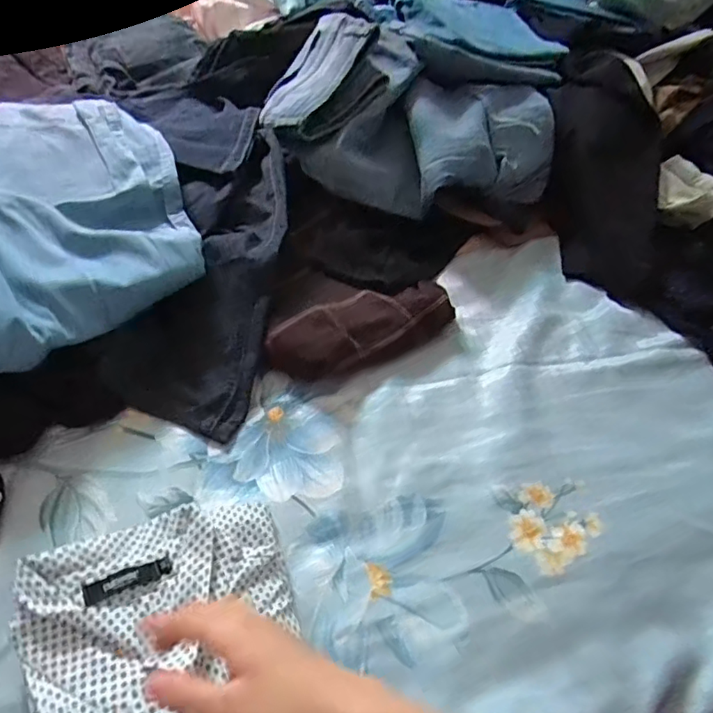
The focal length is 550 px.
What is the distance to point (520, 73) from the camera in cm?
85.5

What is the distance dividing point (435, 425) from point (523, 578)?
0.17 meters

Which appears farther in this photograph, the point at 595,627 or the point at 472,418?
the point at 472,418

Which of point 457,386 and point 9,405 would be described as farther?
point 457,386

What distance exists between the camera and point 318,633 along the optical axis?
0.45 m

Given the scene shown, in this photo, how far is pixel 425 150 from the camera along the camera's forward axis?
0.76 m

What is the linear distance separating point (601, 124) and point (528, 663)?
701 millimetres

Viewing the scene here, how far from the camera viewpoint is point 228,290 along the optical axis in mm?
624

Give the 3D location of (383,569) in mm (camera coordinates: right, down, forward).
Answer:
(24, 191, 494)

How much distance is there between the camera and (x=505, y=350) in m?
0.67

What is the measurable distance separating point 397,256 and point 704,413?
40.5cm

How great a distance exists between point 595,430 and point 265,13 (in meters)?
1.02

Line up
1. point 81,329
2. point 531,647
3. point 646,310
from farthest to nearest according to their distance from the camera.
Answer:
point 646,310 → point 81,329 → point 531,647

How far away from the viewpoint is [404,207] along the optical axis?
0.76 meters

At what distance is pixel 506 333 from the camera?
0.68 m

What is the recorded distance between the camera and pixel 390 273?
2.247 feet

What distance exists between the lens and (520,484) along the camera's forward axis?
0.56m

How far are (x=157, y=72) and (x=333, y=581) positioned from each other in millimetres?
851

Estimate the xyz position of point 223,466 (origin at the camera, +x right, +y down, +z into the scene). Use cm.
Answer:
(-13.2, 10.9, 54.0)

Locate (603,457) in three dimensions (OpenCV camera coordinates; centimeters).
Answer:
(25.7, 10.6, 58.8)

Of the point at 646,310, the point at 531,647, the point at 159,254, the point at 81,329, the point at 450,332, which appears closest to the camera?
the point at 531,647

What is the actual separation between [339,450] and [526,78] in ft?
2.15

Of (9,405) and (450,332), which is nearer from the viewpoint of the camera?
(9,405)
